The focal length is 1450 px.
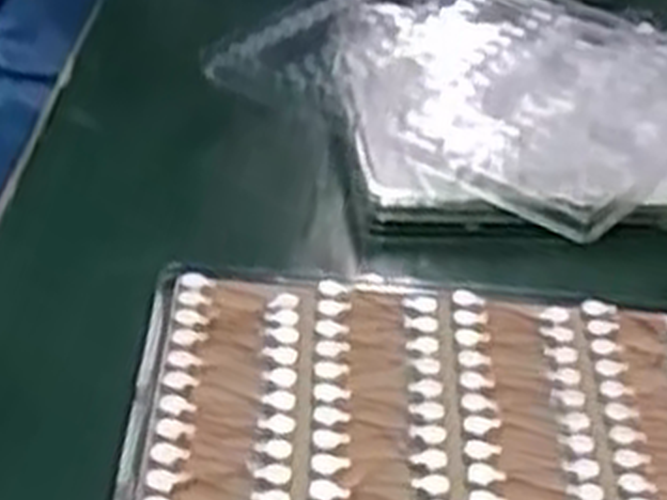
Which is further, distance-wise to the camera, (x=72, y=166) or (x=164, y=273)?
(x=72, y=166)

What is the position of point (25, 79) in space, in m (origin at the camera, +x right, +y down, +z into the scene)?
(-0.264, -0.146, 1.269)

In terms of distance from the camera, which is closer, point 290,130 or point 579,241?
point 579,241

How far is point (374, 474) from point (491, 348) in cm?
7.9

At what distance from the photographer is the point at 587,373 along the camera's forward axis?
521 mm

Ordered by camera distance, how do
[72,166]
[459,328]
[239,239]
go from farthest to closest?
[72,166] > [239,239] > [459,328]

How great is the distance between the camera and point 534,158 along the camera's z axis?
0.614m

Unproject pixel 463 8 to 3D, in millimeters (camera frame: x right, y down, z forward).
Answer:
(67, -124, 743)

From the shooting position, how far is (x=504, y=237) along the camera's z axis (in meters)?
0.609

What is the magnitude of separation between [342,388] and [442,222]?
0.135 m

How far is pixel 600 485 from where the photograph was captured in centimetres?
47.3

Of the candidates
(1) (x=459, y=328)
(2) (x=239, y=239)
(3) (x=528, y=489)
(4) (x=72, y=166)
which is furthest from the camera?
(4) (x=72, y=166)

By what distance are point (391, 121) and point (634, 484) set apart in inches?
8.60

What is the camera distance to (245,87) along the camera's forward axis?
677 millimetres

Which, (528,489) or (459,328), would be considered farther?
(459,328)

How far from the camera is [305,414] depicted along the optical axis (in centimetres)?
49.1

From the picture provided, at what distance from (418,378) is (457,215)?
0.394 ft

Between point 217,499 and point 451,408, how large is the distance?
0.091 meters

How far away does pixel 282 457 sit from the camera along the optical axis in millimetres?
472

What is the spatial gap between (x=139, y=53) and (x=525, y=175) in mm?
384

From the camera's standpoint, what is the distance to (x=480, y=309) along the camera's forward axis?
544 mm

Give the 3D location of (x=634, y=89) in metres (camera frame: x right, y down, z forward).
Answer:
(0.147, -0.079, 0.701)

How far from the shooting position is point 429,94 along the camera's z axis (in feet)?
2.070
